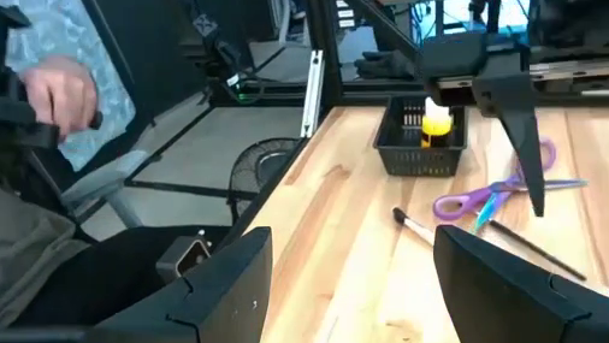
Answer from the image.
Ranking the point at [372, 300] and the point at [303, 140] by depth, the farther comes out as the point at [303, 140].
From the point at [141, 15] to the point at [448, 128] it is 109 in.
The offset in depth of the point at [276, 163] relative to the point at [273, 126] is -51 in.
